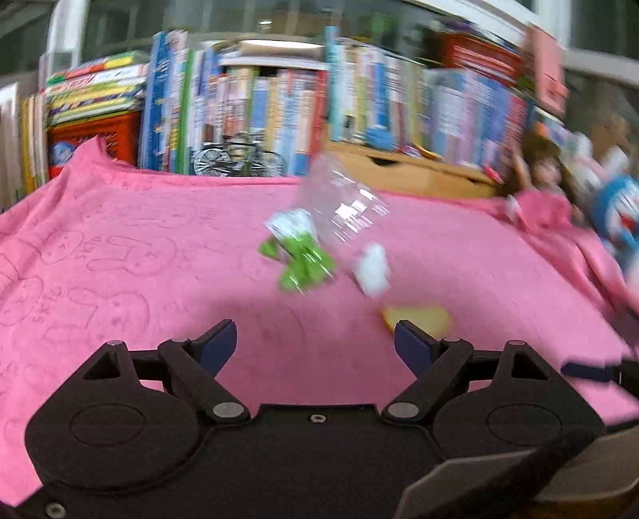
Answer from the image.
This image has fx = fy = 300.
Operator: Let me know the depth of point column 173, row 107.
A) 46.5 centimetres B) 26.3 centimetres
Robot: A)
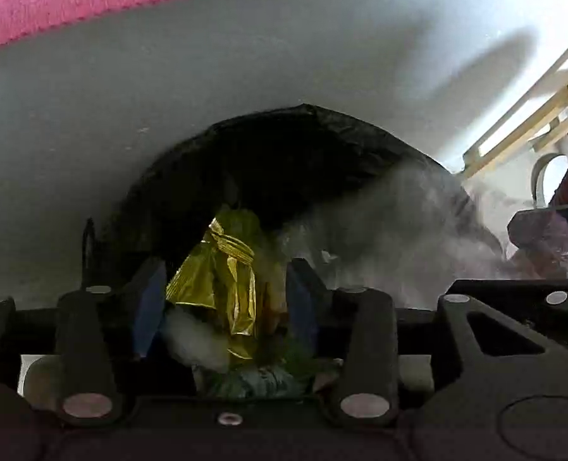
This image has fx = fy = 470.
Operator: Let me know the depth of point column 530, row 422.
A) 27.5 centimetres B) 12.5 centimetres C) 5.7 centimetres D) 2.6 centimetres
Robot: C)
